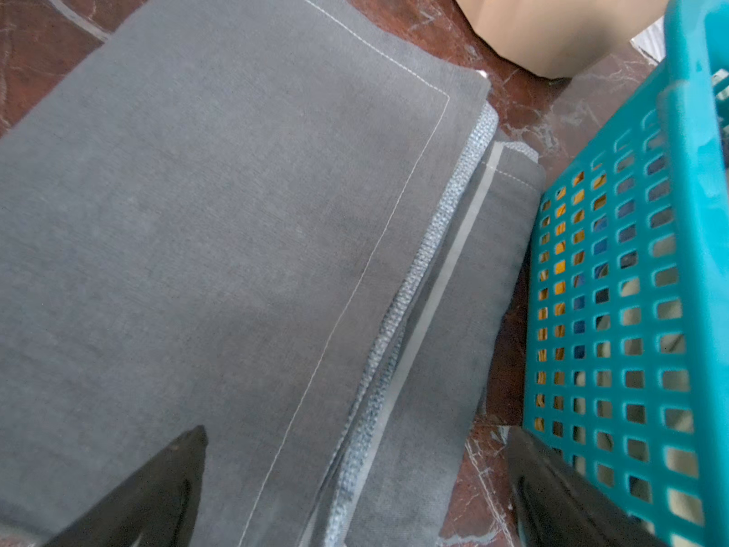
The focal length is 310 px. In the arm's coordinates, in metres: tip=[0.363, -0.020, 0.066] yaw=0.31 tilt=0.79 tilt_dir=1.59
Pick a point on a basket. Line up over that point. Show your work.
Basket: at (627, 308)
Where the gripper would land: (332, 425)
Offset right in the picture ≈ 0.099 m
Offset up in the picture ≈ 0.041 m
Picture right, in the arm's axes = (cos(yaw), sin(yaw)) = (cos(0.31), sin(0.31)) = (0.952, 0.305)
Picture up, in the arm's axes = (-sin(yaw), cos(yaw)) = (-0.305, 0.952)
Move = offset right × picture right + offset up × picture up = 0.099 × (0.952, 0.305) + 0.041 × (-0.305, 0.952) = (0.082, 0.069) m
Goal = tip + move = (0.363, -0.020) + (0.082, 0.069) = (0.445, 0.049) m
Length of the move = √(0.082² + 0.069²) = 0.107 m
Lined up before the move (within 0.02 m)? 0.107 ≥ 0.02, so no
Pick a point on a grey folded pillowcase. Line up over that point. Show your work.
Grey folded pillowcase: at (201, 238)
Where the gripper would land: (332, 425)
Offset right in the picture ≈ -0.058 m
Offset up in the picture ≈ 0.071 m
Picture right, in the arm's axes = (cos(yaw), sin(yaw)) = (cos(0.31), sin(0.31)) = (0.952, 0.305)
Picture up, in the arm's axes = (-sin(yaw), cos(yaw)) = (-0.305, 0.952)
Move = offset right × picture right + offset up × picture up = -0.058 × (0.952, 0.305) + 0.071 × (-0.305, 0.952) = (-0.077, 0.050) m
Goal = tip + move = (0.363, -0.020) + (-0.077, 0.050) = (0.286, 0.030) m
Length of the move = √((-0.077)² + 0.050²) = 0.092 m
Lined up before the move (within 0.02 m)? 0.092 ≥ 0.02, so no
